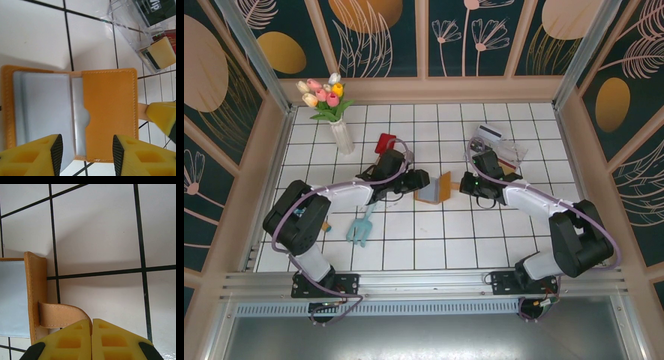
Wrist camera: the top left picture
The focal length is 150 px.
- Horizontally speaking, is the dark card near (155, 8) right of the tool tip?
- Yes.
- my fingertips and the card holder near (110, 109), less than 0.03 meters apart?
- No.
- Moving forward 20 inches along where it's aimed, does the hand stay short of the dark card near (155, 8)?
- No.
